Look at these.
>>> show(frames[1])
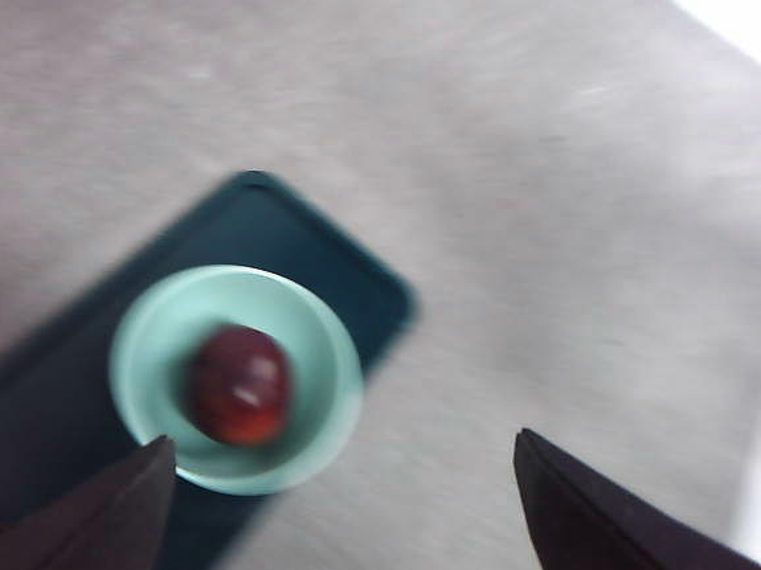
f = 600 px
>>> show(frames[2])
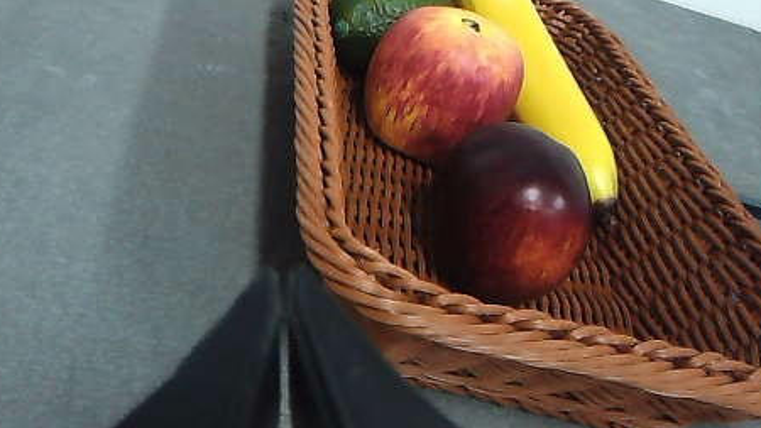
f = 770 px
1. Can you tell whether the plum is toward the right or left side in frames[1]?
Left.
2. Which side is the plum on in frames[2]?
Right.
